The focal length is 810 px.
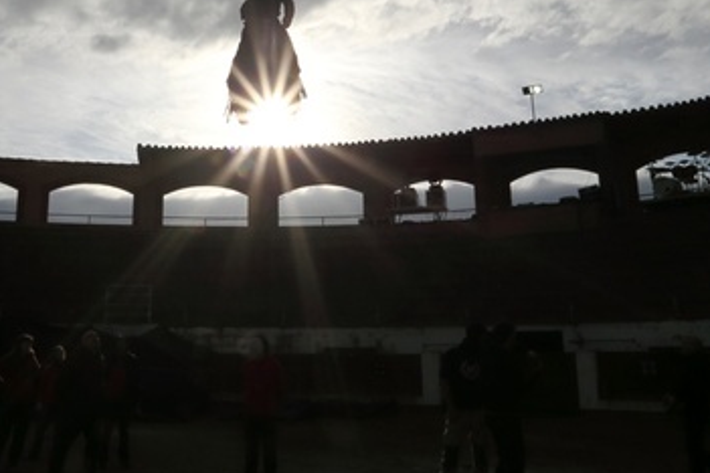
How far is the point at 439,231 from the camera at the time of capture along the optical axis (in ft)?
98.1

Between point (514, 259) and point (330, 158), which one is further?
point (330, 158)

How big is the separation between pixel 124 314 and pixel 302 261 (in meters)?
6.46

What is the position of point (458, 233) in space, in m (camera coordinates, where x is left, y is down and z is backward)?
(-3.58, -0.21, -29.81)

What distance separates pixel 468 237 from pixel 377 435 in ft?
42.2

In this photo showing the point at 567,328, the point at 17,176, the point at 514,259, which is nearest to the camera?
the point at 567,328

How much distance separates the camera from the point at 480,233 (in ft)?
96.6

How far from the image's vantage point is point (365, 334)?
23665mm

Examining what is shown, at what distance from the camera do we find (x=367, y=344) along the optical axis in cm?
2361

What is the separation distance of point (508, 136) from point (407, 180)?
5036mm

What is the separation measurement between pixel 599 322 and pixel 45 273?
17478mm

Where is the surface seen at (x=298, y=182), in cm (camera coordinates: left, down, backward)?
(249, -234, -3451)

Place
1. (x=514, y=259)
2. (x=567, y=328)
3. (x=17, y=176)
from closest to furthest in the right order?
(x=567, y=328)
(x=514, y=259)
(x=17, y=176)

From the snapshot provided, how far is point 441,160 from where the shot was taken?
32.9m

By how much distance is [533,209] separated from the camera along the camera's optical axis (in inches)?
1126

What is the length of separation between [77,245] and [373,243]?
10841 mm

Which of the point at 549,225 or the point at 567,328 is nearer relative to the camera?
the point at 567,328

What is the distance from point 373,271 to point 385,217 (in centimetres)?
587

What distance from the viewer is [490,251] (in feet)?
87.8

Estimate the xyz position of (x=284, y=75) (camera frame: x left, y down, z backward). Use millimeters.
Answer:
(812, -1831, -9004)

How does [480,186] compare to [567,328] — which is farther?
[480,186]

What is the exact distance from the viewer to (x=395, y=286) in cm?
2636

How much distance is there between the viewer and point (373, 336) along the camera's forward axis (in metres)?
23.6
